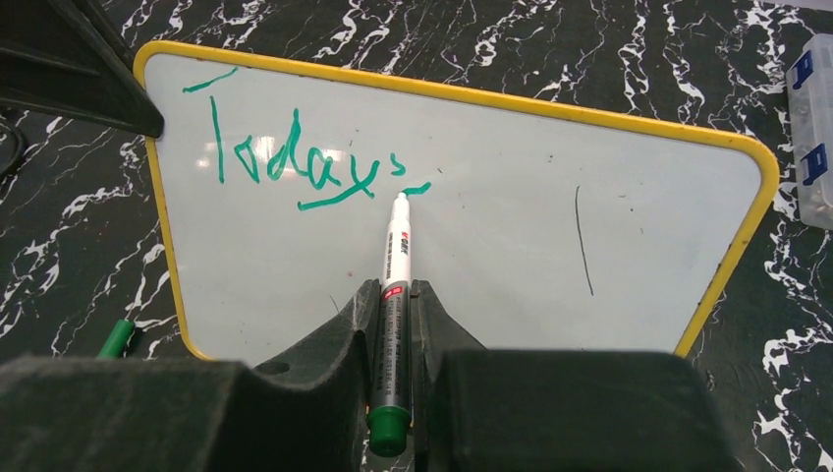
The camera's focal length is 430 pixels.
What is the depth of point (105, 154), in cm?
42.8
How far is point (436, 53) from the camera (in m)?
0.48
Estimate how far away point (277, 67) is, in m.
0.19
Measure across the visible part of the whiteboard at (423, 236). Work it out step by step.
True size ≈ 29.1 cm
Edges: (156, 194), (724, 284)
Apparent size = √((724 − 156)² + (284 − 194)²) = 575 px
